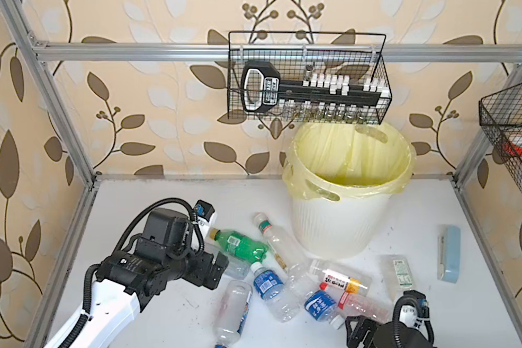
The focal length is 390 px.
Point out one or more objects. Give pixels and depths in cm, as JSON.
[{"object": "black rack of white vials", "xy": [347, 97], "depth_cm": 83.1}, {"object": "yellow bin liner bag", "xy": [334, 161], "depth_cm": 106.0}, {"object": "clear bottle green red neck", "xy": [280, 245], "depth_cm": 102.6}, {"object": "white ribbed waste bin", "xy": [339, 229], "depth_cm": 92.9}]
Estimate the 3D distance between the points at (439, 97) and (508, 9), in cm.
23.4
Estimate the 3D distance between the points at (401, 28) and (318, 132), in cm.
29.6
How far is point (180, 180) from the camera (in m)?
1.222
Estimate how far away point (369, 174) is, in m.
1.040
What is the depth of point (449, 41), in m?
0.921
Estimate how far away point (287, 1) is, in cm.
85.6
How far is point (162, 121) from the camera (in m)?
1.094
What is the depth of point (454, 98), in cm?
104.2
